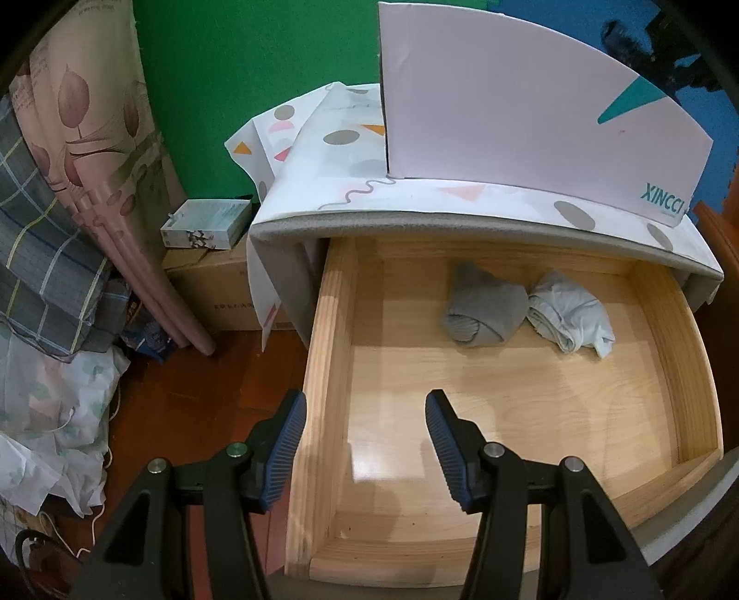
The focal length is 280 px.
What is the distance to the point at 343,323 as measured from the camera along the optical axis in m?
0.203

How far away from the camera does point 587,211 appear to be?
5.12 inches

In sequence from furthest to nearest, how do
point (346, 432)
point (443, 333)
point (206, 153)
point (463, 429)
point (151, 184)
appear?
point (206, 153) > point (151, 184) > point (443, 333) > point (346, 432) > point (463, 429)

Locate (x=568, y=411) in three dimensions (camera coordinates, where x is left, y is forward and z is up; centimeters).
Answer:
(-17.2, 18.5, -7.9)

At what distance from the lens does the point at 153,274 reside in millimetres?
349

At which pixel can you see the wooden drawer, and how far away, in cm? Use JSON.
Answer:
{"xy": [333, 350], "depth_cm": 16.9}

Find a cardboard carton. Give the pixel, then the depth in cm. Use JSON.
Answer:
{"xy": [216, 286], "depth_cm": 47.7}

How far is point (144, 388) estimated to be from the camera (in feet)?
1.813

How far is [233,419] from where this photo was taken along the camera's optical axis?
20.03 inches

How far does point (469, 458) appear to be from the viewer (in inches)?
2.58

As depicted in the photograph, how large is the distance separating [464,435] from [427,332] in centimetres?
16.6

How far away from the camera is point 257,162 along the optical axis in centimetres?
33.2

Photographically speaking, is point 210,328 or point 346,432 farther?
point 210,328

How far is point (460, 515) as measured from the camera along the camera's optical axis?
156mm

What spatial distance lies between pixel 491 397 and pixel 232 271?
43.2cm

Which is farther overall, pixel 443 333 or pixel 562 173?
pixel 443 333

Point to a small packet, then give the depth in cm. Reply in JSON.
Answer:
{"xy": [205, 224], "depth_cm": 44.9}

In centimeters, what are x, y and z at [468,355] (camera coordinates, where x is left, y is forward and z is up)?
(-8.5, 22.4, -3.1)

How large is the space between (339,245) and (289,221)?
76mm

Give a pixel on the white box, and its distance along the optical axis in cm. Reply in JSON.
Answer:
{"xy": [530, 101], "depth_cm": 9.6}

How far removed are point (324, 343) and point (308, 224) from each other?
69 millimetres
